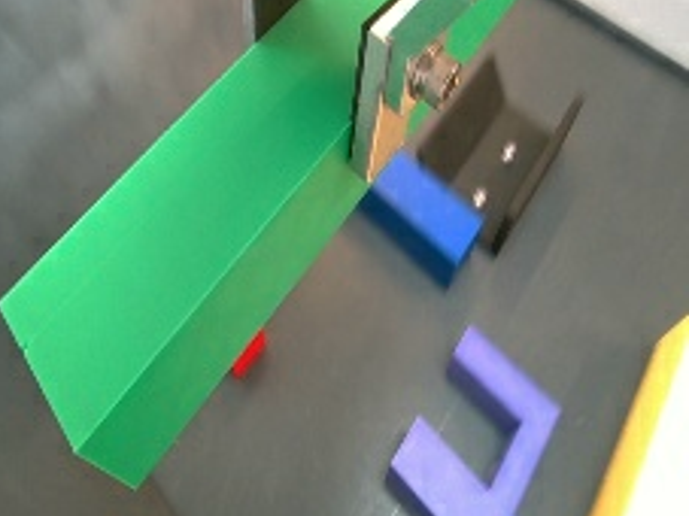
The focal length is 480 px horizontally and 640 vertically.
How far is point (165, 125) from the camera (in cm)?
41.7
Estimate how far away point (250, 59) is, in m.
0.160
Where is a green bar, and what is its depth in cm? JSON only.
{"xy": [125, 326], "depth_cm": 12.2}
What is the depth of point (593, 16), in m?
0.511
